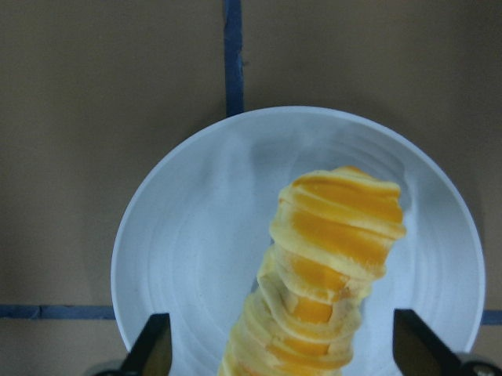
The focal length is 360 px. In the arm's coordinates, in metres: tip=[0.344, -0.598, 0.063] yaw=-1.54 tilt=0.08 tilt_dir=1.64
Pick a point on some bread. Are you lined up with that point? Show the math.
Bread: at (329, 251)
Where the gripper would land: (279, 317)
Gap right in the image ≈ 0.022 m
Gap up in the image ≈ 0.030 m
Image right, in the arm's axes = (cos(yaw), sin(yaw)) = (cos(-1.54), sin(-1.54)) = (0.031, -1.000)
Image up, in the arm's axes = (-sin(yaw), cos(yaw)) = (1.000, 0.031)
Move = gap right × image right + gap up × image up = 0.022 × (0.031, -1.000) + 0.030 × (1.000, 0.031) = (0.031, -0.021) m
Target = tip + move = (0.344, -0.598) + (0.031, -0.021) = (0.375, -0.619) m
Distance to move = √(0.031² + (-0.021)²) = 0.037 m
Lined up (within 0.02 m)? 0.037 ≥ 0.02, so no
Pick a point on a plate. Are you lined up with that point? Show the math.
Plate: at (189, 251)
Where the gripper would land: (279, 317)
Gap right in the image ≈ -0.055 m
Gap up in the image ≈ 0.017 m
Image right, in the arm's axes = (cos(yaw), sin(yaw)) = (cos(-1.54), sin(-1.54)) = (0.031, -1.000)
Image up, in the arm's axes = (-sin(yaw), cos(yaw)) = (1.000, 0.031)
Move = gap right × image right + gap up × image up = -0.055 × (0.031, -1.000) + 0.017 × (1.000, 0.031) = (0.015, 0.056) m
Target = tip + move = (0.344, -0.598) + (0.015, 0.056) = (0.359, -0.542) m
Distance to move = √(0.015² + 0.056²) = 0.058 m
Lined up (within 0.02 m)? 0.058 ≥ 0.02, so no
